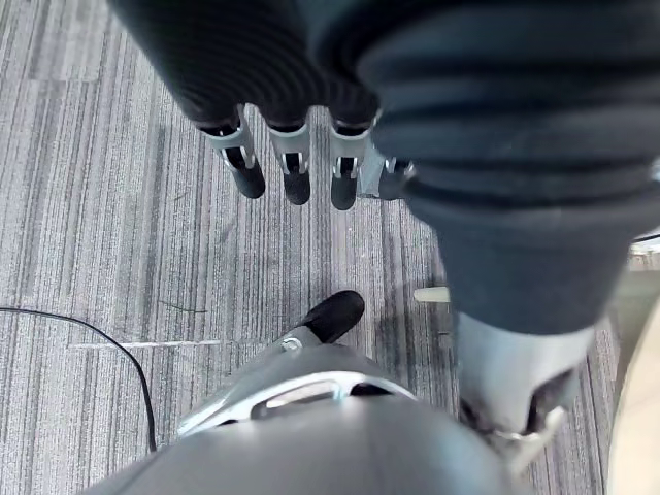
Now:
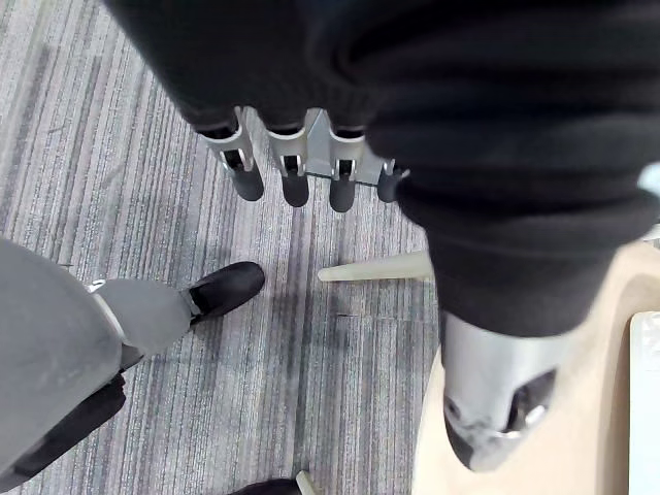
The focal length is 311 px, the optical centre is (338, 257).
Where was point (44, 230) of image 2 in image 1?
[182, 284]
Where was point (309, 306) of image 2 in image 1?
[409, 327]
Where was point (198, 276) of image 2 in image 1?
[306, 309]
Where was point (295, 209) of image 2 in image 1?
[383, 234]
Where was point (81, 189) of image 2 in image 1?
[206, 244]
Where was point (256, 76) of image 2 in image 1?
on the gripper
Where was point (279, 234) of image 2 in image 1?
[372, 260]
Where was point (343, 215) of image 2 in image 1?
[431, 233]
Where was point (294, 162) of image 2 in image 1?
on the gripper
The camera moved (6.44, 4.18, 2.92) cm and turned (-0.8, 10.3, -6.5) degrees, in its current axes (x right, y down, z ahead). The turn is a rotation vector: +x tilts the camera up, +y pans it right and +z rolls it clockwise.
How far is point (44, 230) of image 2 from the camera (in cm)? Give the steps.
Same point in image 1: (182, 284)
Lens distortion: small
With the camera's turn undone = (182, 284) rotated by (0.8, -10.3, 6.5) degrees = (102, 259)
Parallax in x = 102 - 44 = 58 px
Pixels from centre = 102 - 338 = -236 px
Depth = (focal length * move right - pixels from centre * move ahead) / parallax = (311 * 6.44 - (-236) * 2.92) / 58 = (2002.84 - (-689.12)) / 58 = 2691.96 / 58 = 46.4 cm
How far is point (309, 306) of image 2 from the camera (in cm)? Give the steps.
Same point in image 1: (409, 327)
Lens distortion: small
With the camera's turn undone = (409, 327) rotated by (0.8, -10.3, 6.5) degrees = (344, 325)
Parallax in x = 344 - 309 = 35 px
Pixels from centre = 344 - 338 = 6 px
Depth = (focal length * move right - pixels from centre * move ahead) / parallax = (311 * 6.44 - 6 * 2.92) / 35 = (2002.84 - 17.52) / 35 = 1985.32 / 35 = 56.7 cm
